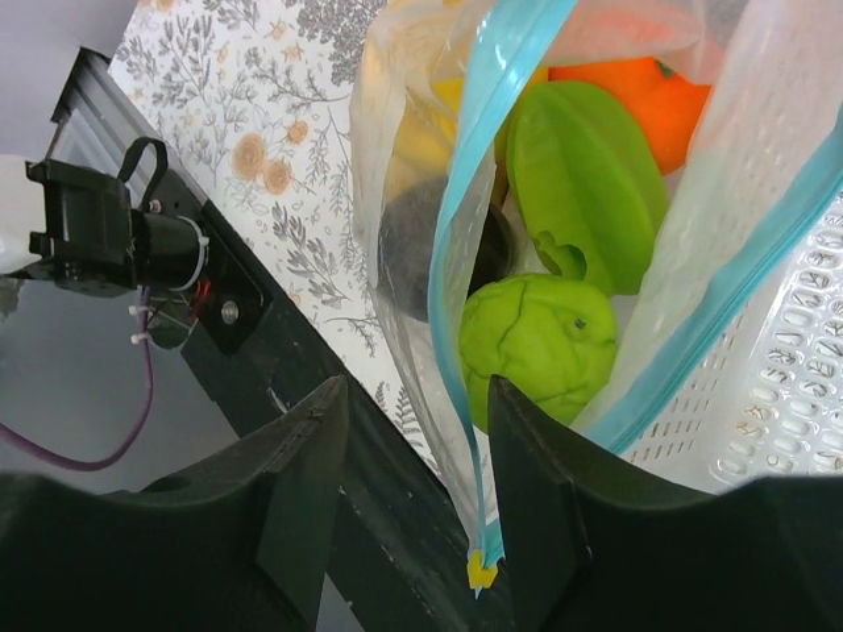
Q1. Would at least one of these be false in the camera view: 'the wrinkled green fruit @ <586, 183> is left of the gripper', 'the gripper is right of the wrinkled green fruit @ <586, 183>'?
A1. yes

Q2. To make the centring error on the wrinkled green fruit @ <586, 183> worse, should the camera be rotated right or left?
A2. left

